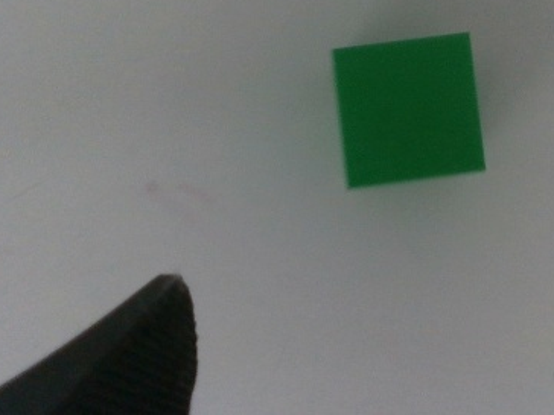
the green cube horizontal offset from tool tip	6 millimeters right.
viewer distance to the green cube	238 millimeters.
